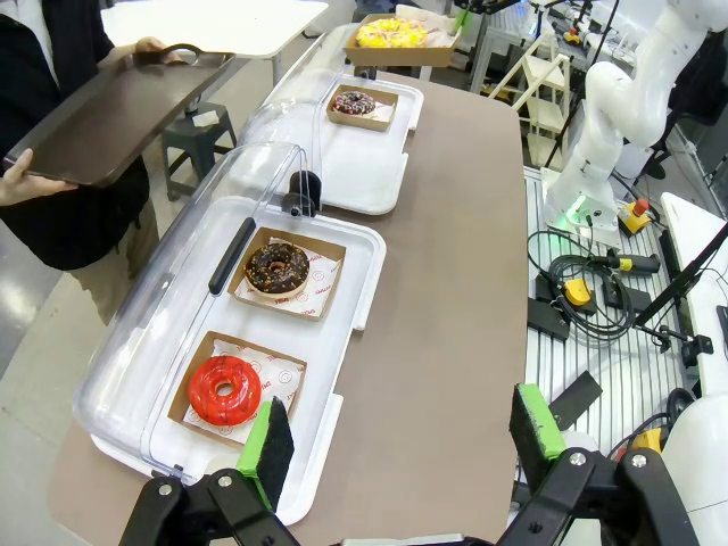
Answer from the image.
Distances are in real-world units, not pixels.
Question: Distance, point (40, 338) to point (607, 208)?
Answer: The real-world distance between point (40, 338) and point (607, 208) is approximately 212.6 cm.

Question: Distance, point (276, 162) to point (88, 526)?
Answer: The real-world distance between point (276, 162) and point (88, 526) is approximately 54.1 cm.

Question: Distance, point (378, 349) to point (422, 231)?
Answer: The real-world distance between point (378, 349) and point (422, 231) is approximately 23.9 cm.

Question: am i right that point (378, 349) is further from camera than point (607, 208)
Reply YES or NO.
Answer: NO.

